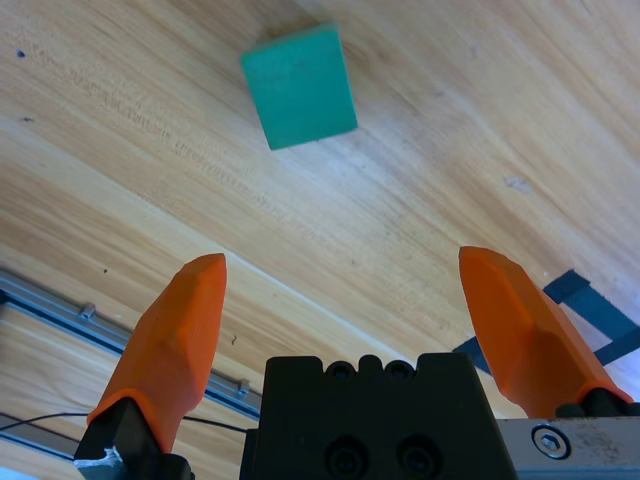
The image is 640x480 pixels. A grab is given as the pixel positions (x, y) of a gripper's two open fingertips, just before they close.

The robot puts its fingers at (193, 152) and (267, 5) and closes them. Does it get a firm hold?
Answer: No

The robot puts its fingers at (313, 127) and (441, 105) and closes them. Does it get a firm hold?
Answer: No

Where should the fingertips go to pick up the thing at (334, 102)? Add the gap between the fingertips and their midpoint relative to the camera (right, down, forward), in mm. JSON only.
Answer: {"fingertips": [[243, 96], [371, 61]], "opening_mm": 63, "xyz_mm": [-6, -78, 186]}

